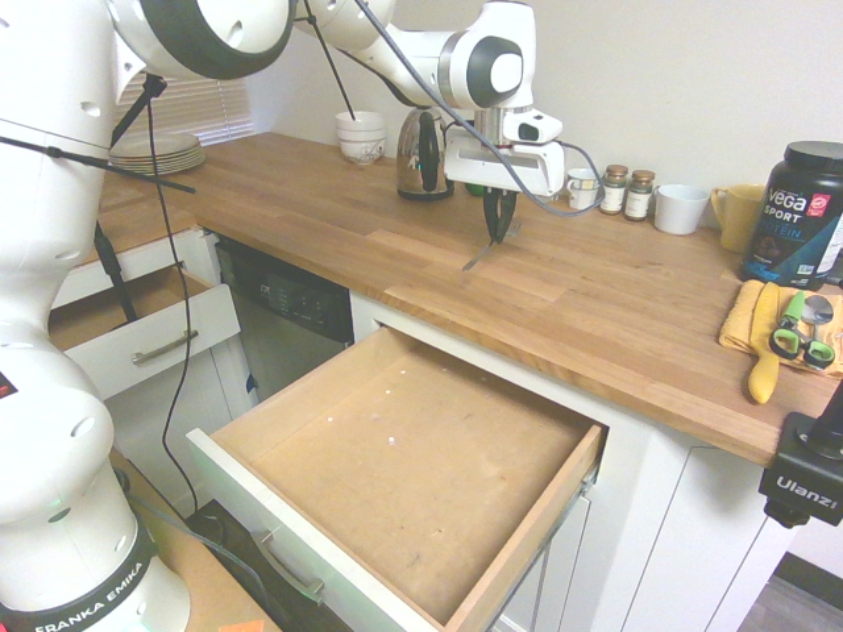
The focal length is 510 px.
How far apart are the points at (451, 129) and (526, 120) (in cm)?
14.7
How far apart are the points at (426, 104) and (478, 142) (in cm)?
11.6
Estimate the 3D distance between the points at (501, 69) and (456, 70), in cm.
5.7
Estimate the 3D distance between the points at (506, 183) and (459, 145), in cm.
10.1
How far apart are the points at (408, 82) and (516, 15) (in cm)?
16.3
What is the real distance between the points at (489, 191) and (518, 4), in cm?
26.2
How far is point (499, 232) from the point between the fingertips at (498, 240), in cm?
2.4
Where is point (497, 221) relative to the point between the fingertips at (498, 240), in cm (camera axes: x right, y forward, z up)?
-0.5, -1.9, 2.8
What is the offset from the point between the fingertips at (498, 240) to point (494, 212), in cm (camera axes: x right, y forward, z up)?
-1.1, -3.2, 4.1
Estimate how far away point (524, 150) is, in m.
0.749
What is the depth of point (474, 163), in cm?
81.6
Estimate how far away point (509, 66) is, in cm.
65.2
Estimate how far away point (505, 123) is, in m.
0.731
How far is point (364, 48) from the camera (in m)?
0.522
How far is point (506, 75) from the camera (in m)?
0.654
